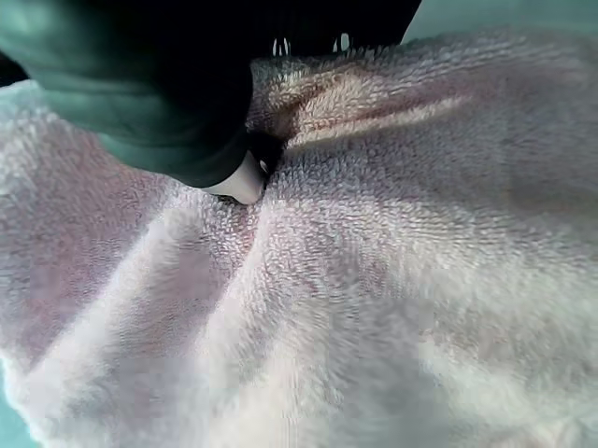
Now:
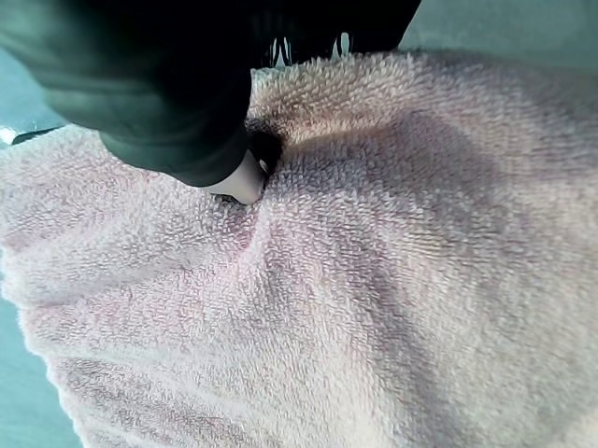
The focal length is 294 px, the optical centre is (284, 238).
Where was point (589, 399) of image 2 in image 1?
out of view
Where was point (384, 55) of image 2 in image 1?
moved
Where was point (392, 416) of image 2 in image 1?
out of view
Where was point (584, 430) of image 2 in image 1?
out of view
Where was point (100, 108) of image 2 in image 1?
on the gripper
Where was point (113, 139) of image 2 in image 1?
on the gripper
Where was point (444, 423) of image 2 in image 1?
out of view
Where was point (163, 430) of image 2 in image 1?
out of view
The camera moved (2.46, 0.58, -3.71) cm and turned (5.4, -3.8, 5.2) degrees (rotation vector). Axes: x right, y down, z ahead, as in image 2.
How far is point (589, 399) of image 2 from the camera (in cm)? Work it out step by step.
Match in image 1: out of view, so can't triangulate
Depth by eye ≈ 10.4 cm
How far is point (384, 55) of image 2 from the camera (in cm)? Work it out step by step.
Match in image 1: it moved, so can't triangulate
Depth by eye ≈ 8.6 cm
